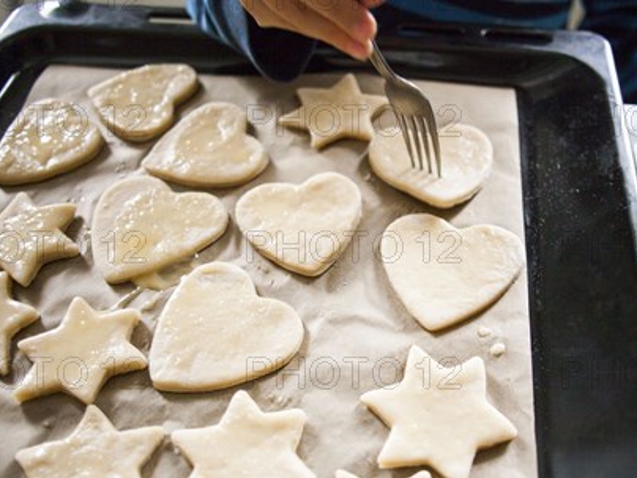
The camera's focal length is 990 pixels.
Operator: Give me the width of the heart-shaped cookie dough at (221, 333), please. I need it in centimeters.
Robot: about 7.0 cm
Operator: How far is the heart-shaped cookie dough at (221, 333) away from the metal fork at (410, 115) (centimeters)?
Robot: about 15.2 cm
Operator: Depth estimate for the heart-shaped cookie dough at (221, 333), please. I need it in centimeters.
Robot: about 46.1 cm
